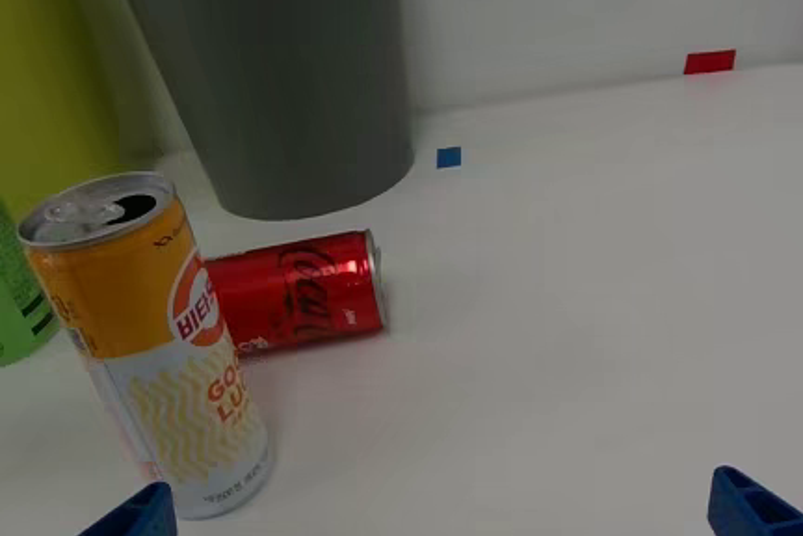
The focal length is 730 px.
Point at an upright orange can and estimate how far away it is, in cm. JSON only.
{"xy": [158, 339], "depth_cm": 24.9}
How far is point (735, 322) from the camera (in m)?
0.358
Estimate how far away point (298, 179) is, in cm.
50.3
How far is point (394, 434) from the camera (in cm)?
32.5
